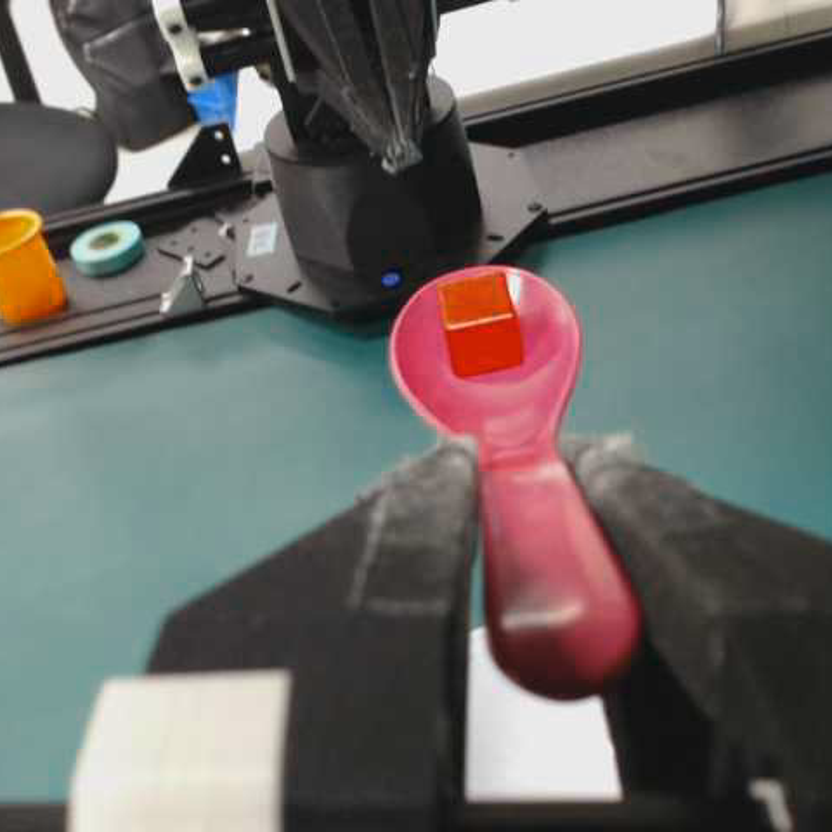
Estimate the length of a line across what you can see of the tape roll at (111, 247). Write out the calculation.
Actual size ≈ 5.1 cm
Opposite edges: (71, 256), (142, 242)
Size in the image = sqrt((142 - 71)^2 + (256 - 242)^2) = 72 px
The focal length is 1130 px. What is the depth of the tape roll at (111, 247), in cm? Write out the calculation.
Depth = focal length * actual size / size in the image = 1130 * 5.1 / 72 = 80.0 cm
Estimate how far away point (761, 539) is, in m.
0.10
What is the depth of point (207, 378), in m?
0.65
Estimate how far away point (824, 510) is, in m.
0.49
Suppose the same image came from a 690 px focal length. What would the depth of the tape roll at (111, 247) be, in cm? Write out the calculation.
Depth = focal length * actual size / size in the image = 690 * 5.1 / 72 = 48.9 cm
